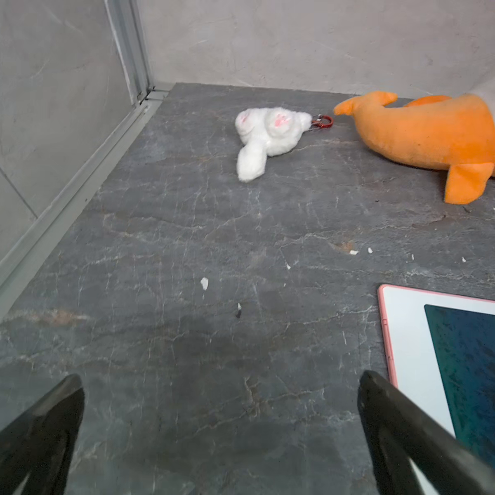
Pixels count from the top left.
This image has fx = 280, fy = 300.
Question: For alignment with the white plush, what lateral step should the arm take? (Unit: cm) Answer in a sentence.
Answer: The lateral move that lines the hand up with the white plush is 5.2 centimetres right.

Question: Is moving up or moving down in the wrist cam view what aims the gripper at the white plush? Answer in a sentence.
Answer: For the fingers to point right at the white plush, the wrist-cam view says move up.

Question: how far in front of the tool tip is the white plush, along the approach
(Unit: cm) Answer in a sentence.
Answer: The gripper's remaining advance to be level with the white plush is 24.7 centimetres.

